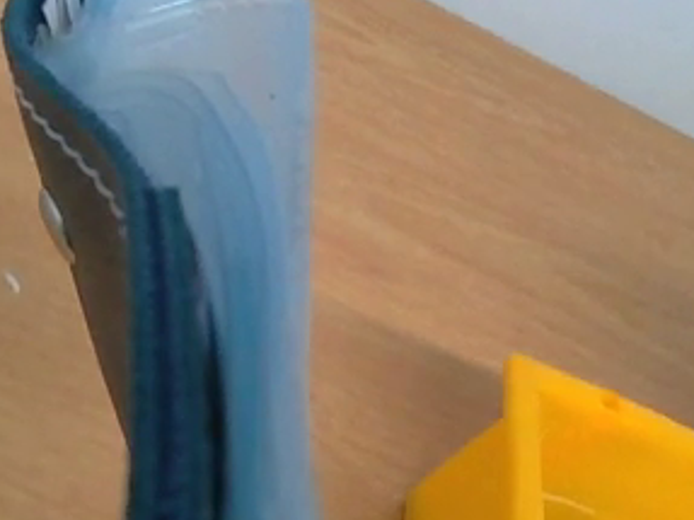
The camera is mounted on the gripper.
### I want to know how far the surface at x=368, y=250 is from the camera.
roughly 41 centimetres

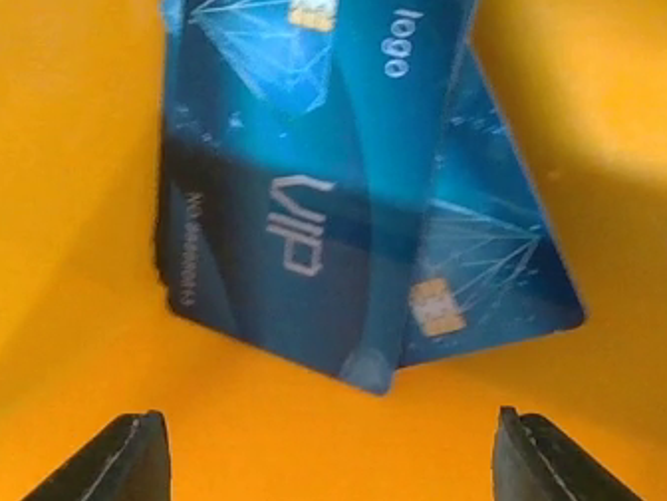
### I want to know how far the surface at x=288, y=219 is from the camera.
roughly 15 centimetres

